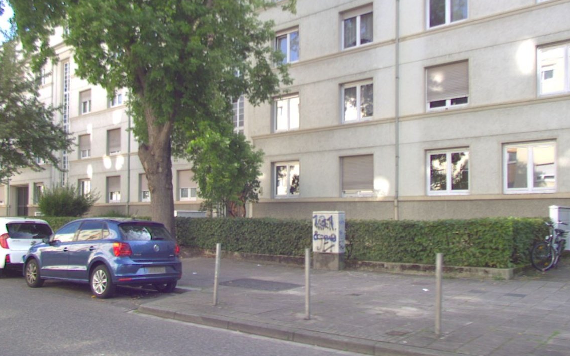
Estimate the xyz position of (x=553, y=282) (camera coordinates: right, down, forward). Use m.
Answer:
(4.89, 1.87, 9.42)

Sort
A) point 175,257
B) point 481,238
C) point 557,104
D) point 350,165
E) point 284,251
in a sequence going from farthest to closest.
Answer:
point 350,165 > point 557,104 > point 284,251 > point 481,238 > point 175,257

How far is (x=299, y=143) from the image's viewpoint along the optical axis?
22.4 metres

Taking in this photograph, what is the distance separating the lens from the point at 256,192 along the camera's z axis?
23791 millimetres

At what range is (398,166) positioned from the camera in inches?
766

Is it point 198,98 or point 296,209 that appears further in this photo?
point 296,209

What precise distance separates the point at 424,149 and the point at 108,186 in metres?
21.3

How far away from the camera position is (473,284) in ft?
31.0

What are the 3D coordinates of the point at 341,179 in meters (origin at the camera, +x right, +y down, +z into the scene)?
(2.33, 0.08, 21.19)

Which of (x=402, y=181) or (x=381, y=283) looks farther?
(x=402, y=181)

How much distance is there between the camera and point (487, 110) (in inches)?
694

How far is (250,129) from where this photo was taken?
2441 cm

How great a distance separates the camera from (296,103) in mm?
23191

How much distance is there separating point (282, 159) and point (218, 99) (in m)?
9.93

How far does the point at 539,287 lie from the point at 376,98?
1233cm

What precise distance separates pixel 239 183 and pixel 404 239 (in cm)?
704

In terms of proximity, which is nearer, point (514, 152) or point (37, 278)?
point (37, 278)

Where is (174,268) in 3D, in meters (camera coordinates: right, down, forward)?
(-2.10, 1.67, 9.37)

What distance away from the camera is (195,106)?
16059mm

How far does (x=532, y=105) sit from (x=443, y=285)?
9.86m

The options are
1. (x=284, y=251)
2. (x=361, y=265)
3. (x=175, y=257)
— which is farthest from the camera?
(x=284, y=251)

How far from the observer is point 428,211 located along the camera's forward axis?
18672mm

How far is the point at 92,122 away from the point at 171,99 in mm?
22078
